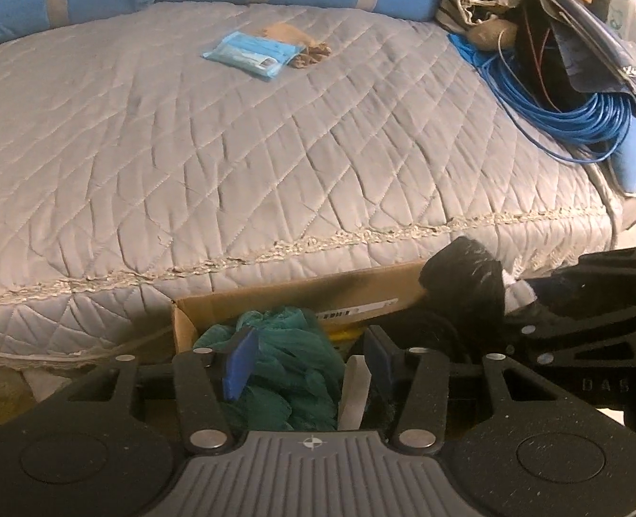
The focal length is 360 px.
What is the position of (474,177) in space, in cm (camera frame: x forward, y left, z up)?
(39.1, -18.9, 9.7)

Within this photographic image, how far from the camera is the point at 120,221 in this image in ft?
0.88

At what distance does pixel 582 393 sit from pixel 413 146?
0.35m

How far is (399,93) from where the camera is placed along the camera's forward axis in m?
0.44

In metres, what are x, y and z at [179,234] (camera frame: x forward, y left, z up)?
(0.279, 0.115, 0.020)

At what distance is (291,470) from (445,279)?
16.1 centimetres

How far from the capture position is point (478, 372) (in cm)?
8.7

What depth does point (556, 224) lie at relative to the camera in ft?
1.39

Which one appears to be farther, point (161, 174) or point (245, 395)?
point (161, 174)

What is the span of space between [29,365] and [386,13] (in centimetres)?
85.7

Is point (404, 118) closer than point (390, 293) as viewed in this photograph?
No

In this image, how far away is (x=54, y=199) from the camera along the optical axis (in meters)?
0.26

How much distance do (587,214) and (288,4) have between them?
67.1 centimetres

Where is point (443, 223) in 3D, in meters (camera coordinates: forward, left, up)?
(0.366, -0.136, 0.038)

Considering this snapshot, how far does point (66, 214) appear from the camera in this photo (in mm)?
258

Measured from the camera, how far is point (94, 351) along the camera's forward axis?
0.28m

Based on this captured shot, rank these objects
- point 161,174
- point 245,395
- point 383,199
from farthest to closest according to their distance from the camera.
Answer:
point 383,199 > point 161,174 > point 245,395

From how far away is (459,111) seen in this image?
0.47m

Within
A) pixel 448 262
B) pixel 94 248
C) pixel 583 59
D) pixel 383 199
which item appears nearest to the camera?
pixel 448 262

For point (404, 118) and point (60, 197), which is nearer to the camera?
point (60, 197)

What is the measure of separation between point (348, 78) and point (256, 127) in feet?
0.60

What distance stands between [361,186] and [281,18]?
1.393 ft

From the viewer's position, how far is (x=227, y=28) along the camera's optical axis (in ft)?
1.59
